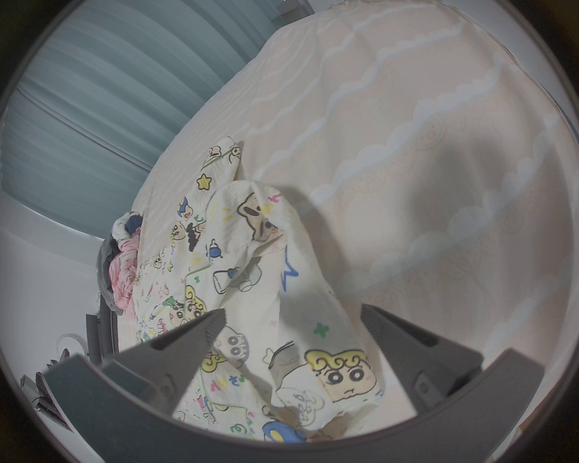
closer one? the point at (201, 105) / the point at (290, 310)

The point at (290, 310)

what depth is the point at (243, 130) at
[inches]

About 10.0 inches

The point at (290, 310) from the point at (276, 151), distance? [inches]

About 6.8 inches

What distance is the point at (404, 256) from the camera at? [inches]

About 3.4 inches

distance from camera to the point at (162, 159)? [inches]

About 30.8 inches

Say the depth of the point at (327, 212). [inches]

About 5.0 inches

